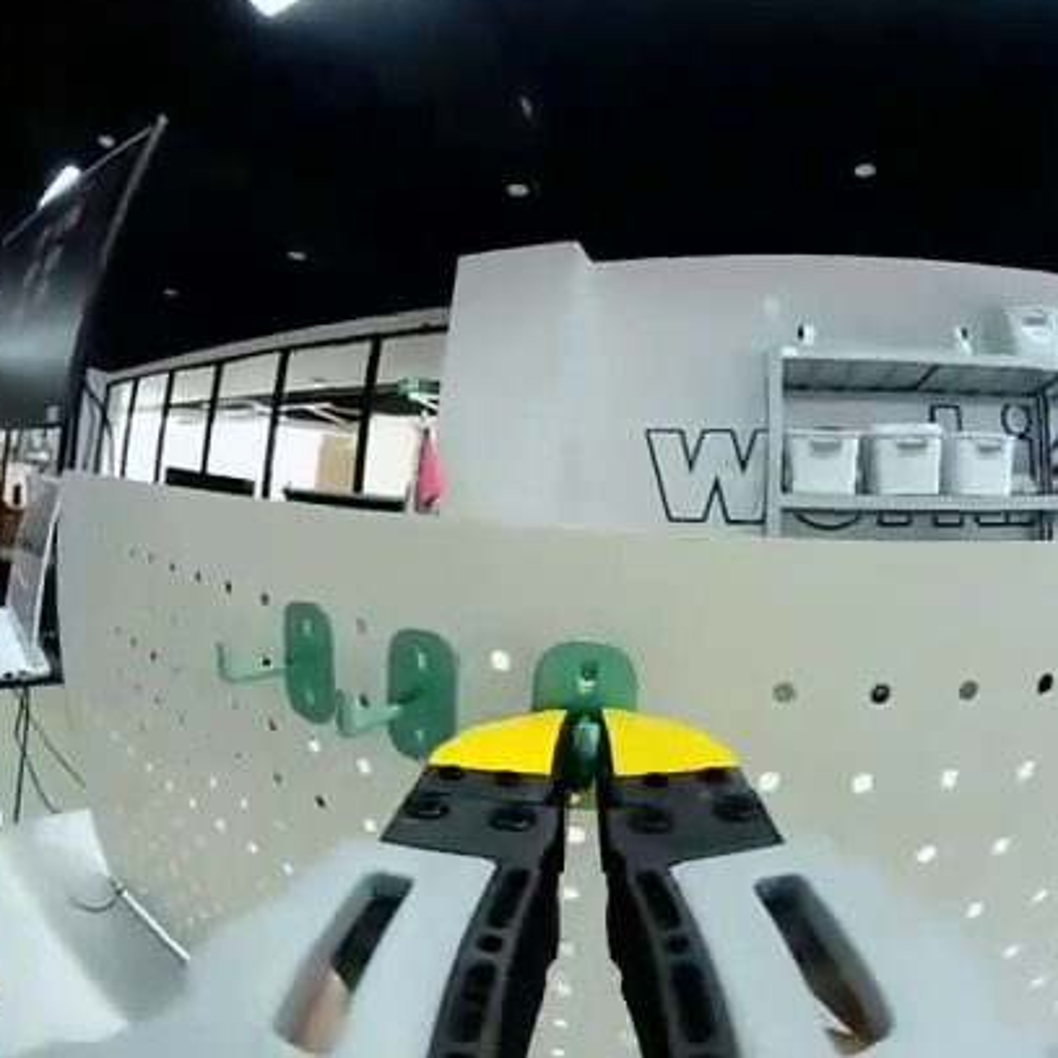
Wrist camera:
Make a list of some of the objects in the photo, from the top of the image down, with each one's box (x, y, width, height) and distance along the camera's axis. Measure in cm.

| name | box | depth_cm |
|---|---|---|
| white storage bin | [866, 424, 78, 70] | 177.6 |
| white storage bin | [785, 429, 75, 65] | 188.7 |
| white storage bin | [941, 432, 75, 65] | 169.4 |

